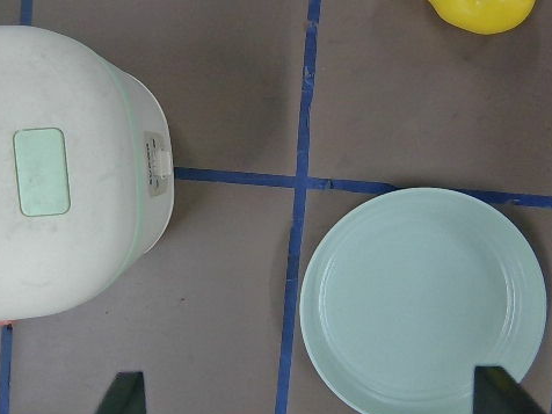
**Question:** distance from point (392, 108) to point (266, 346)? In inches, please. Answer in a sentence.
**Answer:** The Euclidean distance from point (392, 108) to point (266, 346) measures 9.3 in.

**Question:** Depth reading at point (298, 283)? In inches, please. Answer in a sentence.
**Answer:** Point (298, 283) sits 18.6 in from the camera.

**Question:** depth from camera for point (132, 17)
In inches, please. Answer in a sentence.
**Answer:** From where the picture was taken, point (132, 17) is about 17.7 in away.

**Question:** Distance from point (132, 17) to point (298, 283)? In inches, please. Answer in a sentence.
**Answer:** Going straight from point (298, 283) to point (132, 17) covers 10.6 in.

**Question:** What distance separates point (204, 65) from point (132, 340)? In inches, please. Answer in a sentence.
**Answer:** Between point (204, 65) and point (132, 340), the distance is 9.8 in.

